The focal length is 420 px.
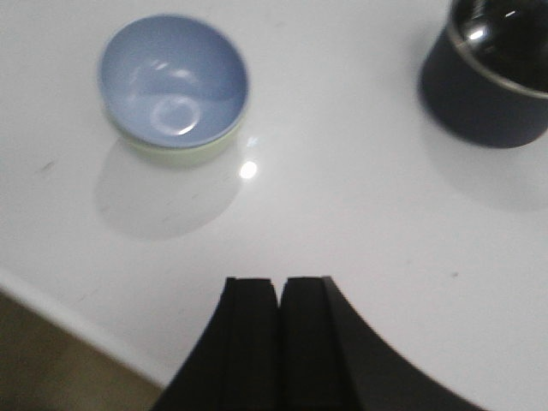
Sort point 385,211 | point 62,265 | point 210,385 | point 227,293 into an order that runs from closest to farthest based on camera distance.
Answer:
point 210,385, point 227,293, point 62,265, point 385,211

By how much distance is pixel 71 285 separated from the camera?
0.354m

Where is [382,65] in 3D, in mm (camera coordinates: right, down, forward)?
(139, -163, 530)

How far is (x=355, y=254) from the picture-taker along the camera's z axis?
1.300 ft

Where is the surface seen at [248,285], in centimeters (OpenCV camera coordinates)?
(-0.6, 2.3, 10.9)

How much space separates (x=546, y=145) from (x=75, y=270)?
51.5 cm

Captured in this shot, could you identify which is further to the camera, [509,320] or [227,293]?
[509,320]

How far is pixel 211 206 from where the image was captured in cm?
40.5

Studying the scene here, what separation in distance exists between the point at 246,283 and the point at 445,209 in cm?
37.2

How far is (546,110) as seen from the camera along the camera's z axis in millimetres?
416

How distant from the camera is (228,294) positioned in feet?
0.345

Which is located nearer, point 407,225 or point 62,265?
point 62,265

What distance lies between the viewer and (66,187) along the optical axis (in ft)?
1.306

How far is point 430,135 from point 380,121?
58 millimetres

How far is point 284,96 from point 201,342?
42.6cm

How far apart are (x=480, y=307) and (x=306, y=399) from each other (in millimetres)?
363

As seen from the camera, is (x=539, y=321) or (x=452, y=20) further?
(x=452, y=20)

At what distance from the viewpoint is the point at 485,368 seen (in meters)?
0.356

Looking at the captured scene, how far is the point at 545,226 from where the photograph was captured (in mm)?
436

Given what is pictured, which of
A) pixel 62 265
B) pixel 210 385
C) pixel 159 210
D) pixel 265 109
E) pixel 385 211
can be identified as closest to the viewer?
pixel 210 385

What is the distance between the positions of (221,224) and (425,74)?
0.297 metres

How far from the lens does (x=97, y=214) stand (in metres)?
0.388

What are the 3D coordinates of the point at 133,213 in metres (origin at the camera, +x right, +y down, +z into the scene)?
(-0.128, 0.017, 0.392)
